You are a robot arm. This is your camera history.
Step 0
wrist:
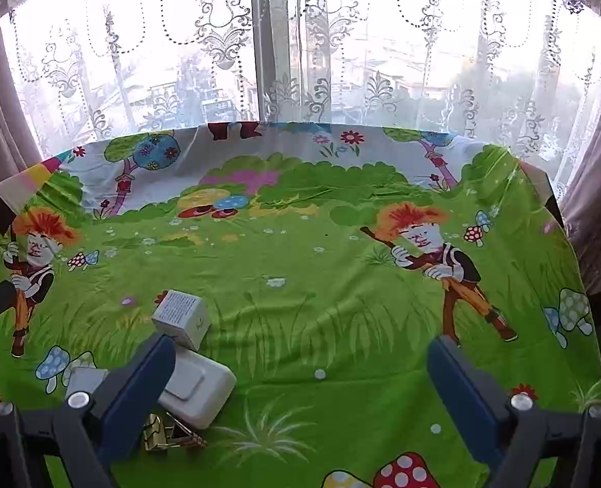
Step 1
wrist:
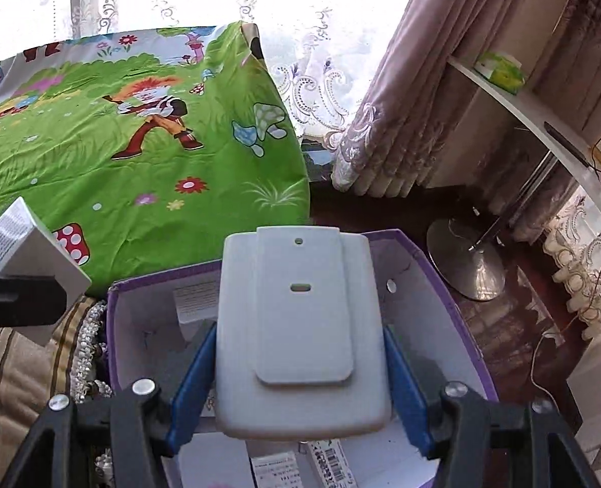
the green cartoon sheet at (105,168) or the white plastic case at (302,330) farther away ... green cartoon sheet
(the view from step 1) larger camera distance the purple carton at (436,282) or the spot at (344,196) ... spot at (344,196)
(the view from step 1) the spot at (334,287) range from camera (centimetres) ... 11.1
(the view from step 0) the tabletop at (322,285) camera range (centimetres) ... 35.1
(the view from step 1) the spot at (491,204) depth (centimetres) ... 133.7
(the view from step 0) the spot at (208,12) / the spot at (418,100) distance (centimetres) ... 47.3
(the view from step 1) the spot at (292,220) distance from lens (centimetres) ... 31.6
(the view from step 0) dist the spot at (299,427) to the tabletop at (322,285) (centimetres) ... 16.4
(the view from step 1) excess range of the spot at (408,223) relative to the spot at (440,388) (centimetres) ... 116.7
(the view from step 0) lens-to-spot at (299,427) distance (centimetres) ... 23.1
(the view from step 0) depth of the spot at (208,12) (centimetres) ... 47.9
